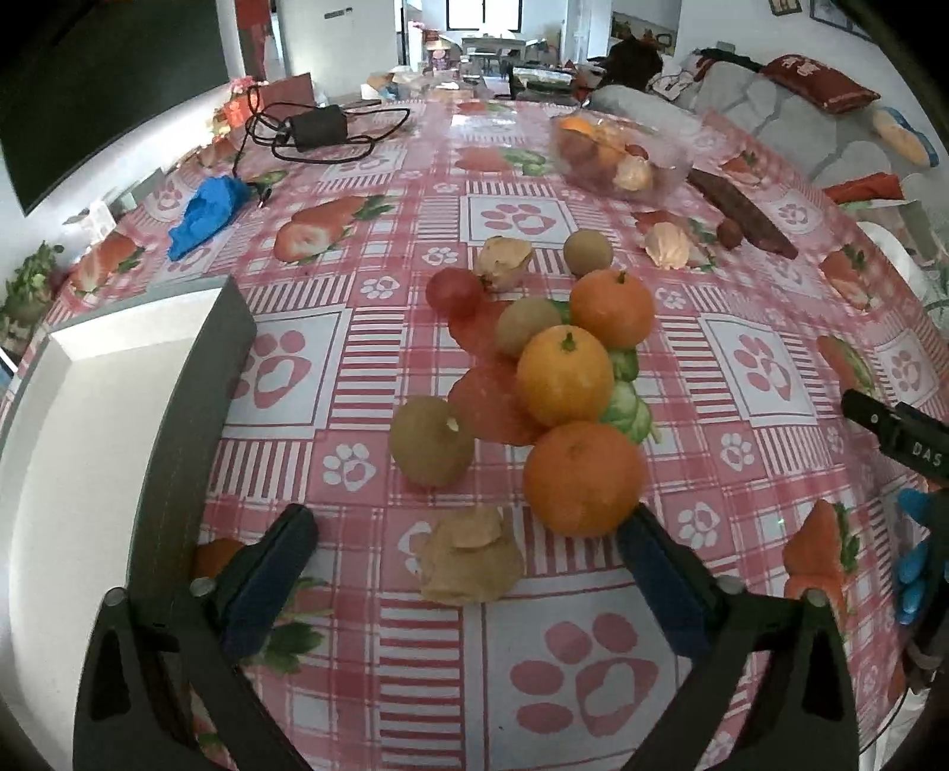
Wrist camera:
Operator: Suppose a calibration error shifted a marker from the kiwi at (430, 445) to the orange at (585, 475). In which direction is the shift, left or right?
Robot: right
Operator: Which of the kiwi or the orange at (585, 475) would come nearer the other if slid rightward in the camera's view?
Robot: the kiwi
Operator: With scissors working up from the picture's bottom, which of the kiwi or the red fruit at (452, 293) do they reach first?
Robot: the kiwi
